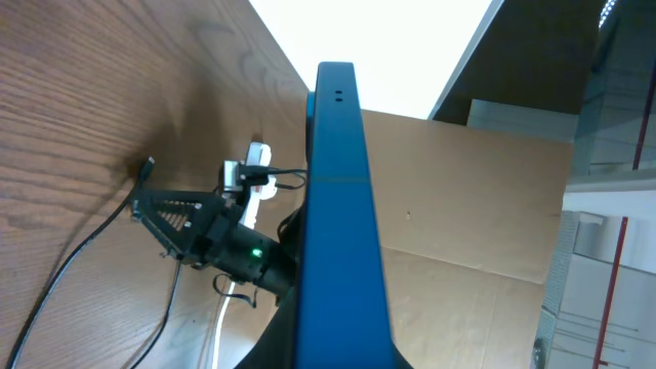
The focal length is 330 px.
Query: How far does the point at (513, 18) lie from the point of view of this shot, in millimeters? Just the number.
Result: 735
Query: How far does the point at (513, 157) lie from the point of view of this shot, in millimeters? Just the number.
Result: 923
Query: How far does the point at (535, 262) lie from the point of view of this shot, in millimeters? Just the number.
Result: 907
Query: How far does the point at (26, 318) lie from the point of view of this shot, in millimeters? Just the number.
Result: 283
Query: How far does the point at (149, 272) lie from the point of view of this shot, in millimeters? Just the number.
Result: 432
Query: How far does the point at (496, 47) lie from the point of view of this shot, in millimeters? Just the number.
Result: 825
